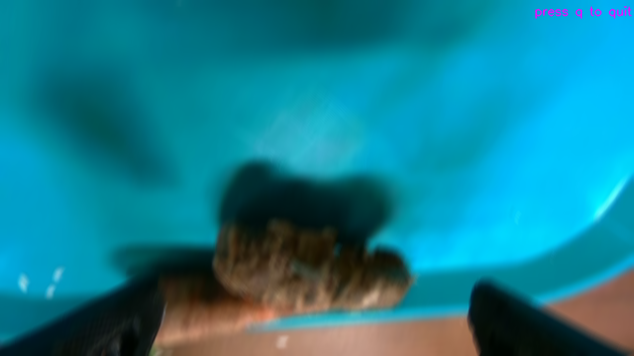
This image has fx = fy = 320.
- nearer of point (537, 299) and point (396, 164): Point (396, 164).
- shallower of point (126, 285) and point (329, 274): Point (126, 285).
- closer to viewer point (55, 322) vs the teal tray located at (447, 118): Point (55, 322).
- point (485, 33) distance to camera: 9 cm.
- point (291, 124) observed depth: 10 cm.
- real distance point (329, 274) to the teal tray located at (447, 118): 6 cm.
